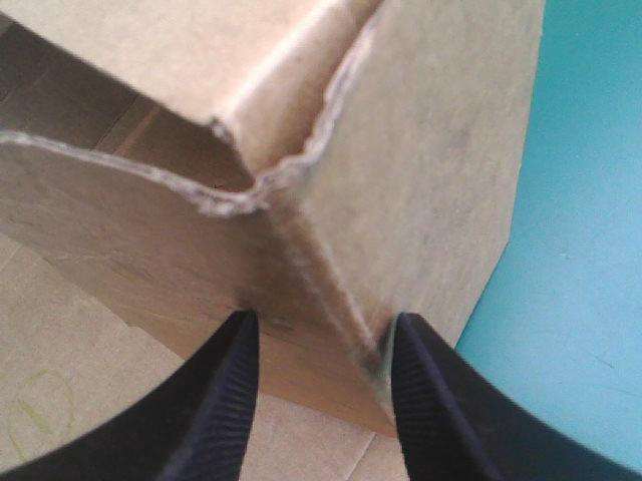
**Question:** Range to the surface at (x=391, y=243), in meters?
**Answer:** 0.11

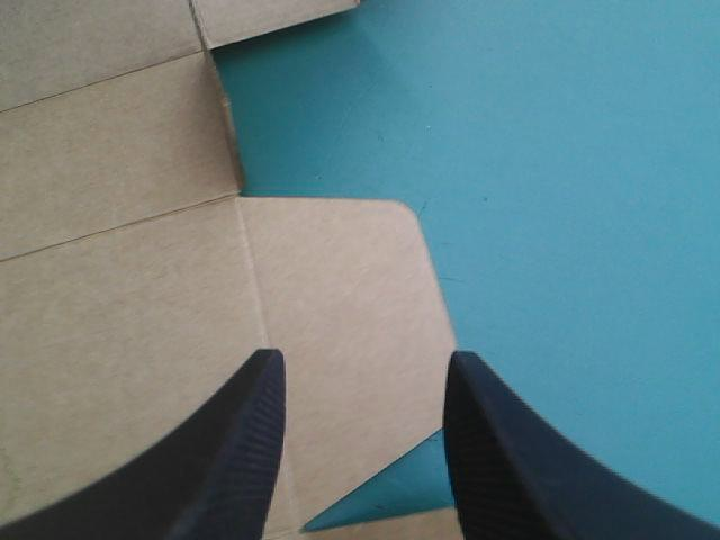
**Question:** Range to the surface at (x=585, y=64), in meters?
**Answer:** 0.36

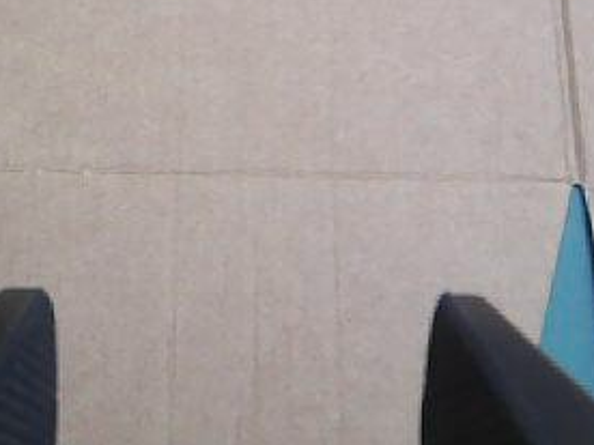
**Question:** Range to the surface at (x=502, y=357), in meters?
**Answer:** 0.11

